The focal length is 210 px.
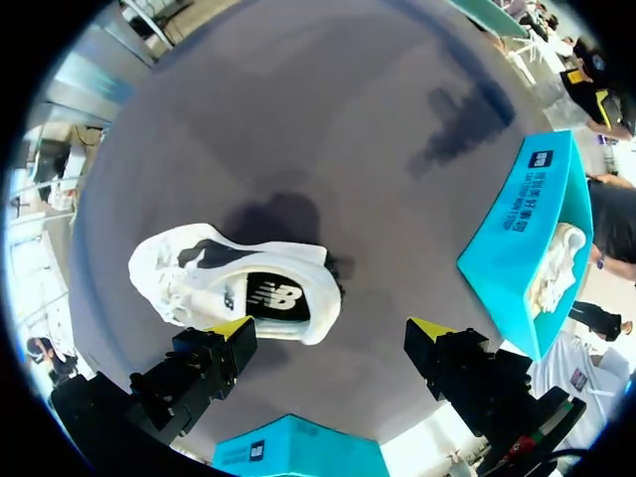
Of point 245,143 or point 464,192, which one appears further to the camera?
point 464,192

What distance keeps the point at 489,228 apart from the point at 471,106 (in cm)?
21.8

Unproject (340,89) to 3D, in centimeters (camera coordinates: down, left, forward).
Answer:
(-20.8, -1.1, 22.6)

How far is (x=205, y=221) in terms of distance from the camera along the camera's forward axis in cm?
23.5

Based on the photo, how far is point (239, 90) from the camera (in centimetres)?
20.9

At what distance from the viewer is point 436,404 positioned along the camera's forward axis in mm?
352

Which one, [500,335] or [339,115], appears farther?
[500,335]

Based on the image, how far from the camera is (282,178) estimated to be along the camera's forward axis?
23.9 cm

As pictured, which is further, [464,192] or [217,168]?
[464,192]

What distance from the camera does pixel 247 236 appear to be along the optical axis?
24.5 centimetres

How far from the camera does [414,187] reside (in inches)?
10.22

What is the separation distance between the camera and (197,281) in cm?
16.3

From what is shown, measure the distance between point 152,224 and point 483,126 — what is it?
56.6cm

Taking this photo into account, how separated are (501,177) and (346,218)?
306 millimetres

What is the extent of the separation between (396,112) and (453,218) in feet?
0.572

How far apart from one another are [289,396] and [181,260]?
0.950 ft

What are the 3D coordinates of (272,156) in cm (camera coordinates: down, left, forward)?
(-10.7, 7.2, 23.3)

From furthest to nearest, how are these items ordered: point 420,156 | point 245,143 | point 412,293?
point 412,293 → point 420,156 → point 245,143

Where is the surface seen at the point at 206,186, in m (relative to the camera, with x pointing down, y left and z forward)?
(-0.075, 0.162, 0.228)

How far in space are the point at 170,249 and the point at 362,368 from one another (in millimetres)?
325

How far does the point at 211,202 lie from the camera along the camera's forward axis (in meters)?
0.232

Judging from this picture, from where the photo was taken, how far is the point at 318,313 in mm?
154

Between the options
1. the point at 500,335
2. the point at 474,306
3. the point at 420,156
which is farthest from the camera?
the point at 500,335
